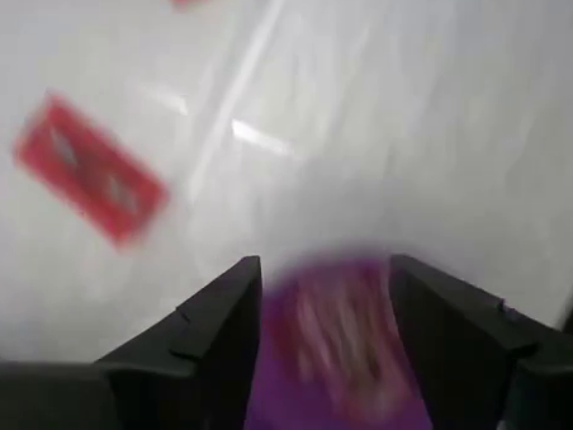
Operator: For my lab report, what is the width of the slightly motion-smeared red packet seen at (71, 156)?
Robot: 5.5 cm
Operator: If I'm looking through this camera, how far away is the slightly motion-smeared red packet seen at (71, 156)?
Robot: 30.4 cm
